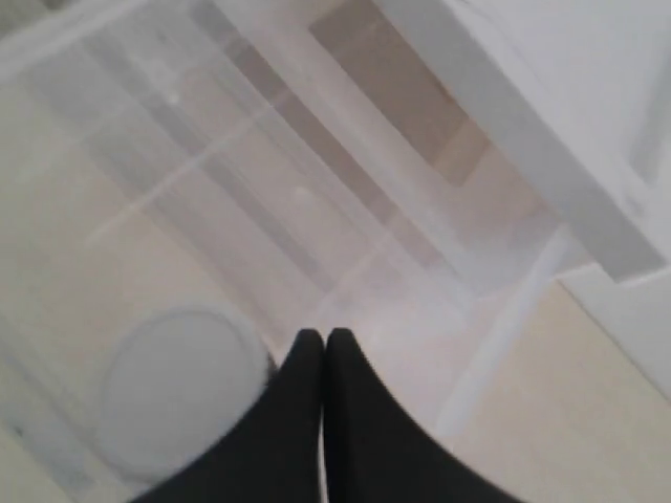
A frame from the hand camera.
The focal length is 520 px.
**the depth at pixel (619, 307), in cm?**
48.0

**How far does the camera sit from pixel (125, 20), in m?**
0.245

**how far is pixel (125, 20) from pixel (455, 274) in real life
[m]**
0.194

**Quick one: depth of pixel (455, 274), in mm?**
233

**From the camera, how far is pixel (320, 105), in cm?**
21.6

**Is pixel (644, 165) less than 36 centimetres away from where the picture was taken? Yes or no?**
yes

